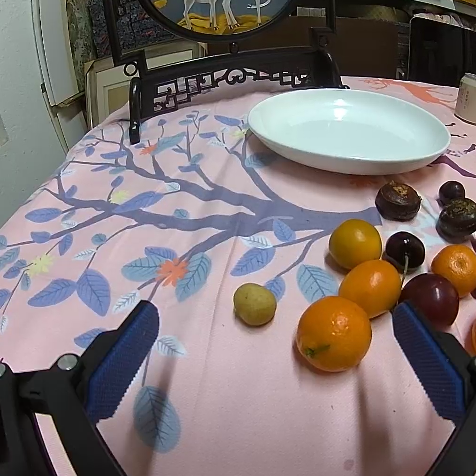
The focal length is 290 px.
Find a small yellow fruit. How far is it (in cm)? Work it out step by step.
Position in the image: (255, 303)
Opposite edges: (234, 294), (273, 314)
Apparent size = sqrt((273 - 234)^2 + (314 - 294)^2) = 44 px
True size ≈ 2.7 cm
Depth = focal length * true size / apparent size = 290 * 2.7 / 44 = 17.8 cm
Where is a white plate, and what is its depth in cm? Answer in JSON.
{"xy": [333, 130], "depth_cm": 36.7}
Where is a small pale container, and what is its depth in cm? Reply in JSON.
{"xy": [474, 96], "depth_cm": 39.5}
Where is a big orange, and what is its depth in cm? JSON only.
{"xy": [333, 337], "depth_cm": 12.8}
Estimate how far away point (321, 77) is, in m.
0.514
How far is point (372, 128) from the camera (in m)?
0.372
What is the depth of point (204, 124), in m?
0.404
